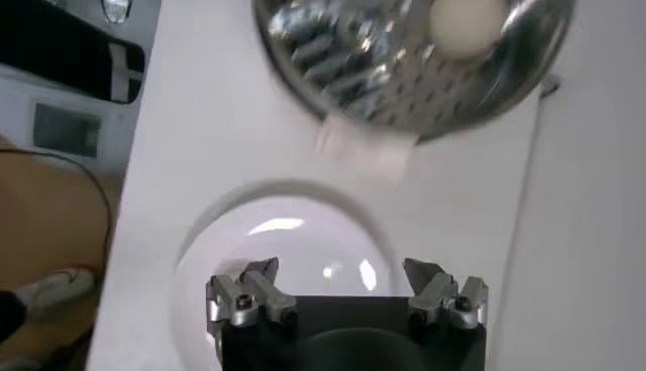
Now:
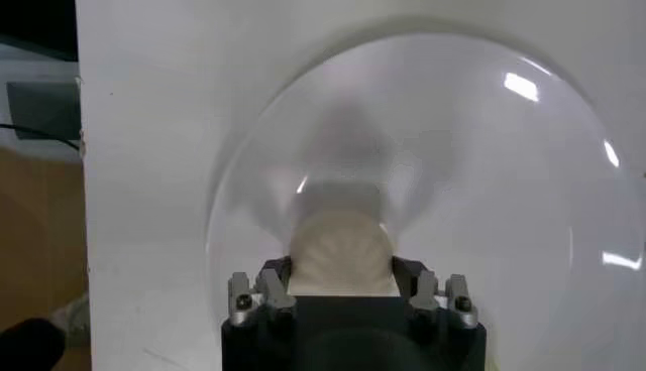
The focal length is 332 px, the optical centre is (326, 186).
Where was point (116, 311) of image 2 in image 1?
[117, 298]
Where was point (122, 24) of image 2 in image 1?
[155, 150]
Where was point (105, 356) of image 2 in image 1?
[105, 323]
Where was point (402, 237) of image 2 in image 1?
[281, 284]
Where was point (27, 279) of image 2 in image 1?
[4, 256]
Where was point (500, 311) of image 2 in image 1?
hidden
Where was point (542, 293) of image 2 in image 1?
hidden
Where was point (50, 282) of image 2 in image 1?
[25, 262]
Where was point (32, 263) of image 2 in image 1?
[13, 243]
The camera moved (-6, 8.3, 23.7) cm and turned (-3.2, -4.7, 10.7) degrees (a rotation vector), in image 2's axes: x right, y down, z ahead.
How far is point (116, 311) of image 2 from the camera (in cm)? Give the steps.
Match in image 1: (117, 298)
Lens distortion: small
With the camera's turn undone = (117, 298) rotated by (3.2, 4.7, -10.7) degrees = (177, 305)
Parallax in x = 177 − 116 = 61 px
Pixels from centre = 177 − 326 = -149 px
Depth = (focal length × move right − pixels from centre × move ahead) / parallax = (332 × (-6) − (-149) × 23.7) / 61 = (-1992 − (-3531.3)) / 61 = 1539.3 / 61 = 25.2 cm
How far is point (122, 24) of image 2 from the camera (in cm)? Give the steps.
Match in image 1: (155, 150)
Lens distortion: small
With the camera's turn undone = (155, 150) rotated by (3.2, 4.7, -10.7) degrees = (182, 162)
Parallax in y = 162 − 24 = 138 px
Pixels from centre = 162 − 186 = -24 px
Depth = (focal length × move down − pixels from centre × move ahead) / parallax = (332 × 8.3 − (-24) × 23.7) / 138 = (2755.6 − (-568.8)) / 138 = 3324.4 / 138 = 24.1 cm
